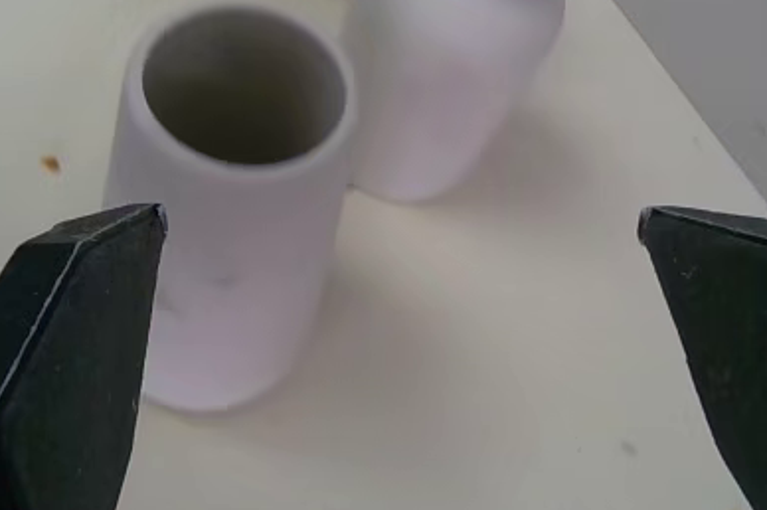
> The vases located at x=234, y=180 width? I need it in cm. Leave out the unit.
6
